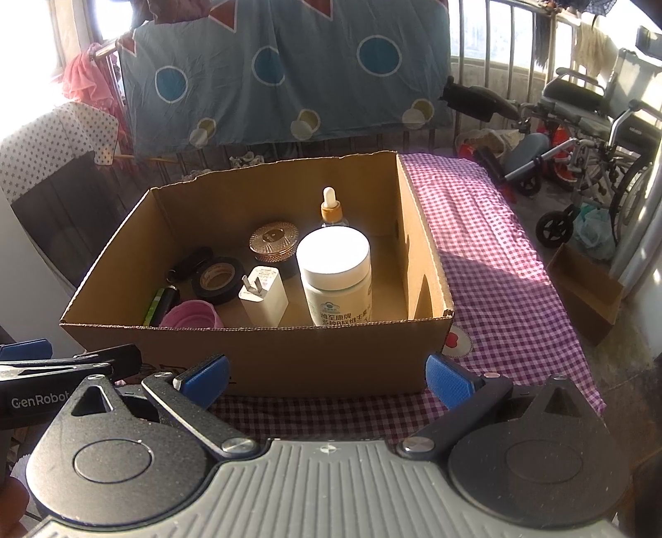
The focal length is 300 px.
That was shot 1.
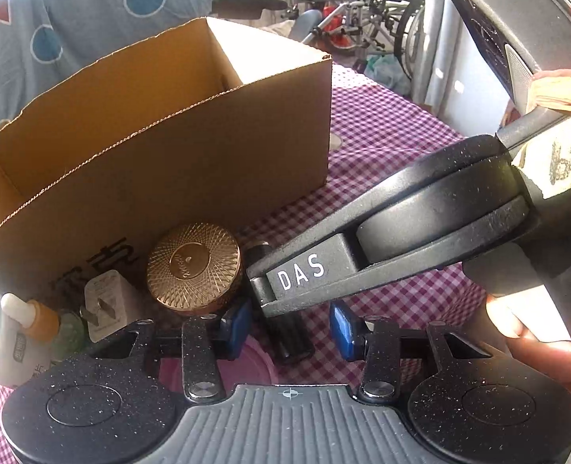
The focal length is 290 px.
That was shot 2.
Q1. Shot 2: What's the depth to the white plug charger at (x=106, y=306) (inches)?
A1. 5 in

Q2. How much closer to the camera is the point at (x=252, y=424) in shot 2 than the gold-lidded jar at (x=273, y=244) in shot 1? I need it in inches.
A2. 10 in

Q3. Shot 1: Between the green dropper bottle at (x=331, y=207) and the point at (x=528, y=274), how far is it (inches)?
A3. 9 in

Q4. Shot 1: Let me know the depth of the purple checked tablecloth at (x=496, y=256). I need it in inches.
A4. 13 in

